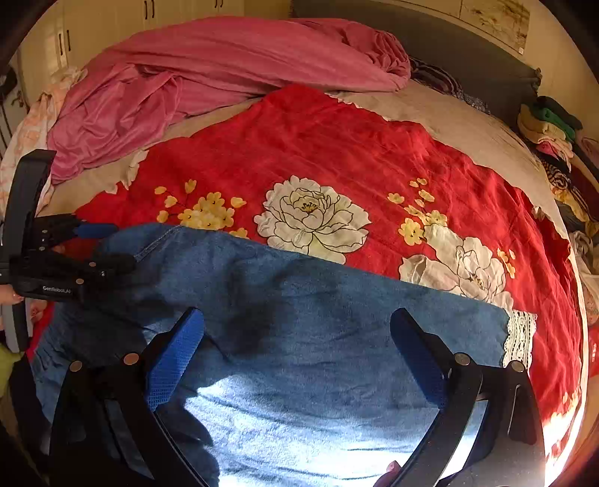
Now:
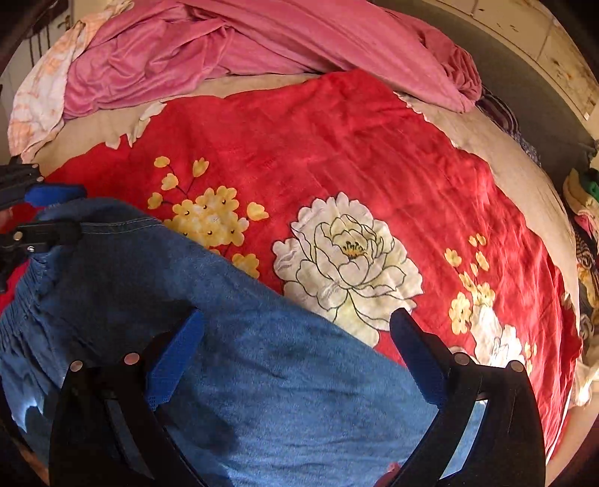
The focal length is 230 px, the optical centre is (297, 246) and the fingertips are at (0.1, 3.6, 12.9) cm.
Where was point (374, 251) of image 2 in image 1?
[325, 204]
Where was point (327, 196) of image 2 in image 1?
[283, 180]
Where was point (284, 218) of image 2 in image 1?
[257, 201]
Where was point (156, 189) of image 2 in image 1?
[162, 208]
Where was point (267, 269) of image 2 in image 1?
[253, 234]
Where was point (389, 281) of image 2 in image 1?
[341, 220]
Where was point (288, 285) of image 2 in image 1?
[269, 239]
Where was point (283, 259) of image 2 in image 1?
[262, 224]
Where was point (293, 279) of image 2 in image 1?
[272, 235]
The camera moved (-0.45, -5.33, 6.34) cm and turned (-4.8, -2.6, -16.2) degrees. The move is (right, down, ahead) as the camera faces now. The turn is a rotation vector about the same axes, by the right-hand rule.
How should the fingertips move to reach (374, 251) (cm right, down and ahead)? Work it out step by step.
Match in image 1: (325, 204)
Lens distortion: small
With the camera's turn undone = (325, 204) rotated by (4.8, 2.6, 16.2) degrees = (350, 195)
Parallax in y = 195 − 251 = -56 px
Pixels from centre = 195 − 246 = -51 px
Depth = (focal length × move down − pixels from centre × move ahead) ÷ parallax = (230 × (-5.33) − (-51) × 6.34) ÷ (-56) = (-1225.9 − (-323.34)) ÷ (-56) = -902.56 ÷ (-56) = 16.1 cm
Right of the camera ≈ 5.6 cm
Down from the camera ≈ 0.4 cm
From the fingertips = (right, down, depth) − fingertips = (5.6, 0.4, 16.1) − (0.1, 3.6, 12.9) = (5.5, -3.2, 3.2) cm
Would closing now pinch that exact spot? no
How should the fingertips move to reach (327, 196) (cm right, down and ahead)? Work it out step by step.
Match in image 1: (283, 180)
Lens distortion: small
With the camera's turn undone = (283, 180) rotated by (4.8, 2.6, 16.2) degrees = (315, 159)
Parallax in y = 159 − 196 = -37 px
Pixels from centre = 159 − 246 = -87 px
Depth = (focal length × move down − pixels from centre × move ahead) ÷ parallax = (230 × (-5.33) − (-87) × 6.34) ÷ (-37) = (-1225.9 − (-551.58)) ÷ (-37) = -674.32 ÷ (-37) = 18.2 cm
Right of the camera = (x − centre x) × depth ÷ focal length = (327 − 297) × 18.2 ÷ 230 = 2.4 cm
Down from the camera = (y − centre y) × depth ÷ focal length = (196 − 246) × 18.2 ÷ 230 = -4.0 cm
From the fingertips = (right, down, depth) − fingertips = (2.4, -4.0, 18.2) − (0.1, 3.6, 12.9) = (2.3, -7.6, 5.3) cm
Would closing now pinch that exact spot? no
